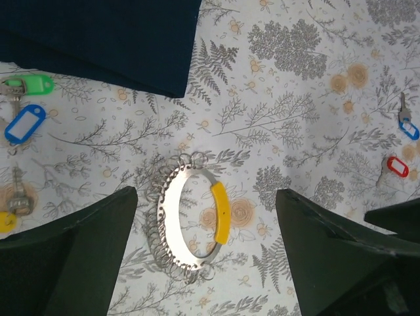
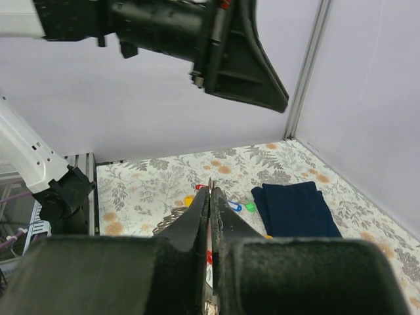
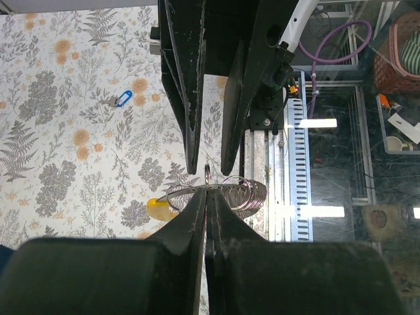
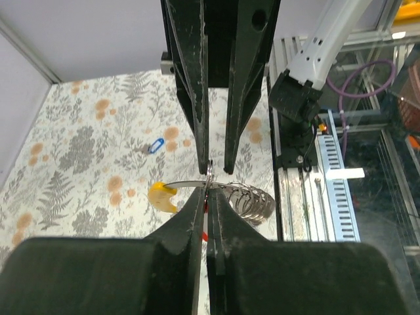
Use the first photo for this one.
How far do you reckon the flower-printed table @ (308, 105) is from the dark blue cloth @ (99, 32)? about 29.1 cm
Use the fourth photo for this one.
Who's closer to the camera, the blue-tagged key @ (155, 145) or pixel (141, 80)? the blue-tagged key @ (155, 145)
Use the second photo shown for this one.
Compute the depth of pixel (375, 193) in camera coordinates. about 72.8 cm
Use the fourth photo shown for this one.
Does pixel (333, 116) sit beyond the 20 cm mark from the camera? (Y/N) Y
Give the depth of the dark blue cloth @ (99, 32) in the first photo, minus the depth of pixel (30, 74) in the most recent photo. -53.2 cm
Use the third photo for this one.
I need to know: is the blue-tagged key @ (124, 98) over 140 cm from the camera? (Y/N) N
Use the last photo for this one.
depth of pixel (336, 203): about 47.6 cm
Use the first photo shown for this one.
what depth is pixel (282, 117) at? about 36.5 cm
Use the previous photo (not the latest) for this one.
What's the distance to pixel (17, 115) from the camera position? about 62.9 cm
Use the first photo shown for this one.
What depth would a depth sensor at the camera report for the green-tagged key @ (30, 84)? about 27.9 cm
